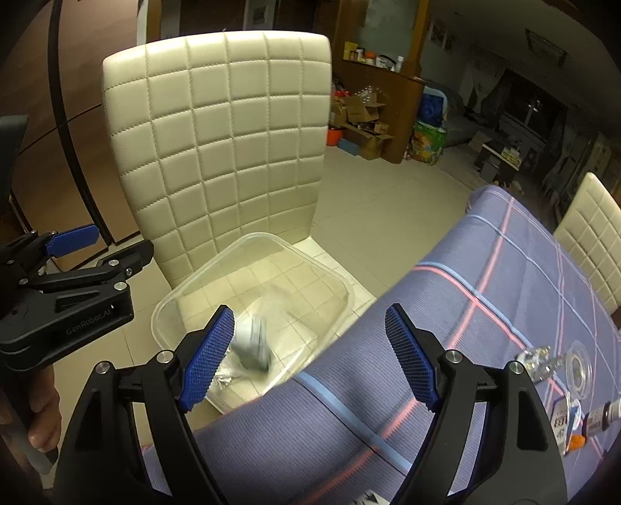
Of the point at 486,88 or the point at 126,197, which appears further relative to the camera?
the point at 486,88

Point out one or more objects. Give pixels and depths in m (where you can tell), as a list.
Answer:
- tape roll [578, 365]
- purple checked cloth [465, 349]
- blurred milk carton [252, 342]: 0.417 m
- clear plastic bin [186, 295]
- cream quilted chair [217, 136]: 0.328 m

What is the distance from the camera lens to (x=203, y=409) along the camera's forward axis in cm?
66.2

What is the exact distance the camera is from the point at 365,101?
1758 millimetres

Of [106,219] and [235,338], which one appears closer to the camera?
[235,338]

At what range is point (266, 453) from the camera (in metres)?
0.102

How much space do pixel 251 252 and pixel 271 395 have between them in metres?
0.312

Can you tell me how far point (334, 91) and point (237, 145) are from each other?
6.108 feet

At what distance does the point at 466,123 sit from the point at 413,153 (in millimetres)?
2392

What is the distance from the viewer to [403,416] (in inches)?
4.84

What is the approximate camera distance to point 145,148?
0.256 meters

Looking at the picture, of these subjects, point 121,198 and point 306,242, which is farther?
point 121,198

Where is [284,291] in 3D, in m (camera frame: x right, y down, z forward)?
(-0.052, 0.087, 0.491)

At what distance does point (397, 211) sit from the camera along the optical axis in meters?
1.576

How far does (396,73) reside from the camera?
1566mm

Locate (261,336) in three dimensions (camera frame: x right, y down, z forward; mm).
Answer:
(-92, 164, 427)

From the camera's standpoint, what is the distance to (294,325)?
0.456 m

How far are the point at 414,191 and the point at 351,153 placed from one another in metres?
0.701
